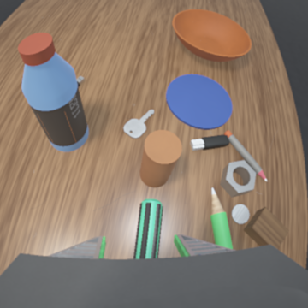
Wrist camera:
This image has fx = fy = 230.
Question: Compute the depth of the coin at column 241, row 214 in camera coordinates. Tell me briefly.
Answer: 0.268 m from the camera.

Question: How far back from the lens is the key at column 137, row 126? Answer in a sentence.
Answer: It's 0.302 m away.

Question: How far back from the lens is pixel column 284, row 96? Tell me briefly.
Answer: 0.371 m.

